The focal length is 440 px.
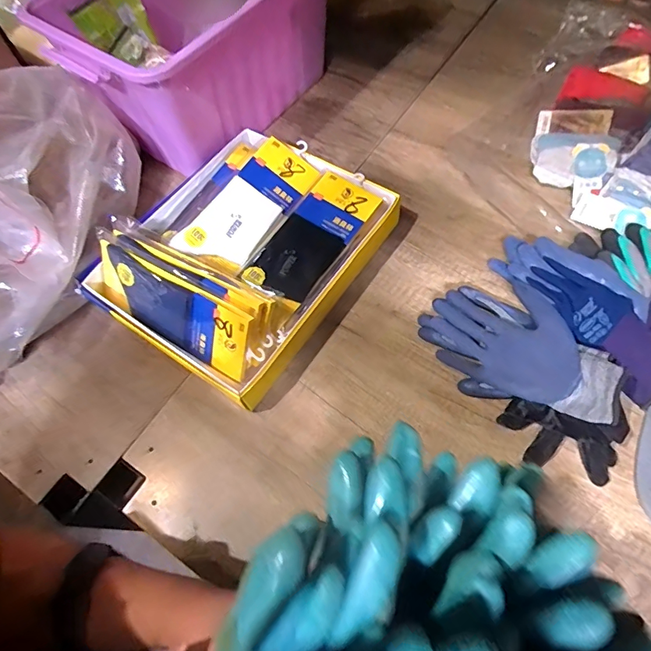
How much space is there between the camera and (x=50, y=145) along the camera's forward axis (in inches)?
21.81

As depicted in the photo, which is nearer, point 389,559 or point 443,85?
point 389,559

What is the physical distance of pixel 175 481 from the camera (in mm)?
506

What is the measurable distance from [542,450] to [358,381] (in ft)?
0.716

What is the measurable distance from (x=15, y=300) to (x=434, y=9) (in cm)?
90.4

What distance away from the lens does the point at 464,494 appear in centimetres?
25.6

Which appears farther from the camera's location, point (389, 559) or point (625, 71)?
point (625, 71)

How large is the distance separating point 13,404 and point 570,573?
0.614 m

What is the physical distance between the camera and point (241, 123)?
2.409 ft

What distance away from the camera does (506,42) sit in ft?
2.709

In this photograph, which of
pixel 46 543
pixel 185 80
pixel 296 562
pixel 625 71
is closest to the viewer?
pixel 296 562

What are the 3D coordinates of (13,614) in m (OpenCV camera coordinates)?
(-0.230, 0.213, 0.326)

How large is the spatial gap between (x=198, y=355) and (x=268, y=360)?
0.344ft

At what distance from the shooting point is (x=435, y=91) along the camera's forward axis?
758 mm

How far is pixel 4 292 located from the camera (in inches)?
21.48

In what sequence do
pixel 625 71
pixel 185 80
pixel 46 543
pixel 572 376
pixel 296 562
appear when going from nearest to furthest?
pixel 296 562 → pixel 46 543 → pixel 572 376 → pixel 185 80 → pixel 625 71

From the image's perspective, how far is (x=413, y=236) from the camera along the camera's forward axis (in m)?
0.639

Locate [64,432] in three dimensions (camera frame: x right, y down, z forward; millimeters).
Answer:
(-319, 131, 540)

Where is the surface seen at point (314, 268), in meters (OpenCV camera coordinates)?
(-0.014, -0.073, 0.564)

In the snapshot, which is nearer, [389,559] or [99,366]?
[389,559]

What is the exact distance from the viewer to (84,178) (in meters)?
0.574

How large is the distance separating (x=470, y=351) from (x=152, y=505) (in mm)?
406

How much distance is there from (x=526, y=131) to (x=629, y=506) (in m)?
0.540
